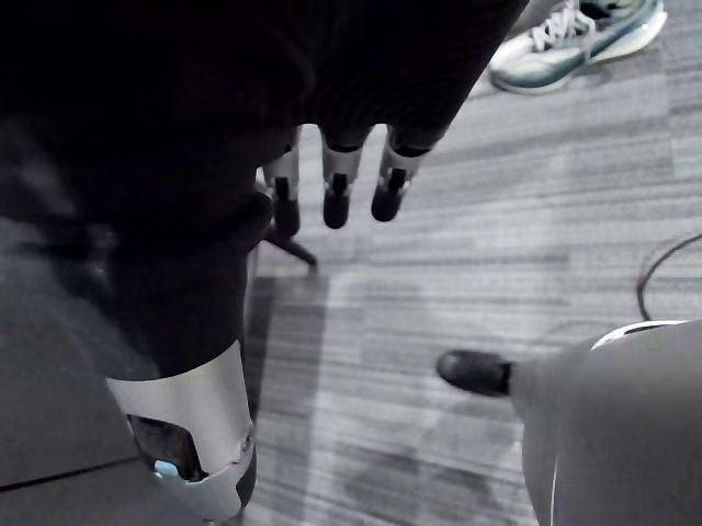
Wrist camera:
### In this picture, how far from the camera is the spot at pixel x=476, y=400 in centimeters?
roughly 54.5 cm

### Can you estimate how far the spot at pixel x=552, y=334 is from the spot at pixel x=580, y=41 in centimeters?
roughly 46.3 cm

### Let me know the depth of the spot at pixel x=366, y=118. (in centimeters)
roughly 6.8 cm

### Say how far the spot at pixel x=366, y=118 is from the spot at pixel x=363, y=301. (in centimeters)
roughly 59.4 cm

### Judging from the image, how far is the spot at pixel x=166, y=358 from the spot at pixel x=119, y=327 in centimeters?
roughly 1.1 cm

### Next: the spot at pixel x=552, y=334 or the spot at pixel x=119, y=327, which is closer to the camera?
the spot at pixel x=119, y=327

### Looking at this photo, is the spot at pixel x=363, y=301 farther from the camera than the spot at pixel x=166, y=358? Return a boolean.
true

